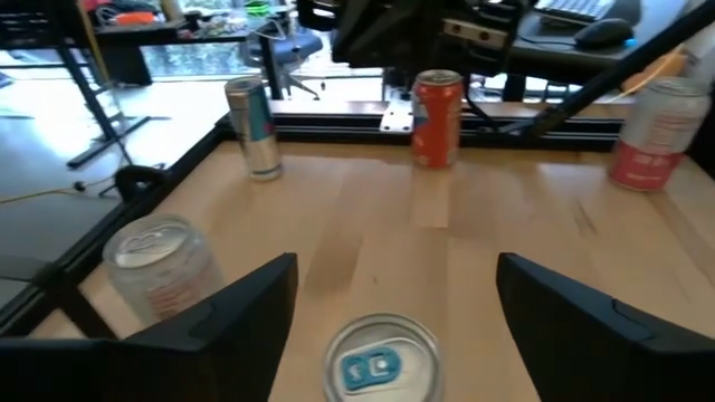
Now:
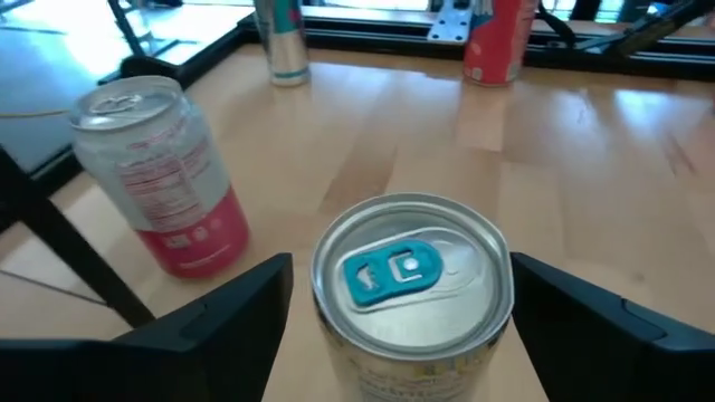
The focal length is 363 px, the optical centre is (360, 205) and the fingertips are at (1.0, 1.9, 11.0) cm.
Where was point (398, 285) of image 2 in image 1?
[373, 378]
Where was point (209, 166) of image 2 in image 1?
[213, 278]
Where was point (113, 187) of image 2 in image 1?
[141, 305]
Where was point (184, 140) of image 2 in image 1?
[196, 263]
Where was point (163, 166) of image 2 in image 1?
[180, 286]
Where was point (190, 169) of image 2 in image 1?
[200, 284]
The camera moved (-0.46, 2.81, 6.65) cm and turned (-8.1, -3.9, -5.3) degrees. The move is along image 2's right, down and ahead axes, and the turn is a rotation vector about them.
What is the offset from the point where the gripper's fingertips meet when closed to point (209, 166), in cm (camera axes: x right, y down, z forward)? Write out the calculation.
In image 1: (213, 278)
Lens distortion: small
Without the rotation = (213, 278) rotated by (8.1, 3.9, 5.3) degrees = (240, 213)
Disparity in y = 213 - 166 = 47 px
Pixels from centre = 213 - 205 = 8 px
Depth = (focal length * move down - pixels from centre * move ahead) / disparity = (363 * 2.81 - 8 * 6.65) / 47 = (1020.03 - 53.2) / 47 = 966.83 / 47 = 20.6 cm
Right of the camera = (x - centre x) * depth / focal length = (209 - 360) * 20.6 / 363 = -8.6 cm
Down from the camera = (y - centre y) * depth / focal length = (166 - 205) * 20.6 / 363 = -2.2 cm
From the fingertips = (right, down, depth) - fingertips = (-8.6, -2.2, 20.6) - (1.0, 1.9, 11.0) = (-9.6, -4.1, 9.6) cm
Between the fingers? no
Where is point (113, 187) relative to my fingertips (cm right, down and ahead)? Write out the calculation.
In image 1: (141, 305)
Lens distortion: small
Without the rotation = (141, 305) rotated by (8.1, 3.9, 5.3) degrees = (173, 231)
Disparity in x = 173 - 113 = 60 px
Pixels from centre = 173 - 360 = -187 px
Depth = (focal length * move right - pixels from centre * move ahead) / disparity = (363 * (-0.46) - (-187) * 6.65) / 60 = (-166.98 - (-1243.55)) / 60 = 1076.57 / 60 = 17.9 cm
Right of the camera: about -12.4 cm
Down from the camera: about -0.9 cm
From the fingertips = (right, down, depth) - fingertips = (-12.4, -0.9, 17.9) - (1.0, 1.9, 11.0) = (-13.4, -2.8, 6.9) cm
Between the fingers? no
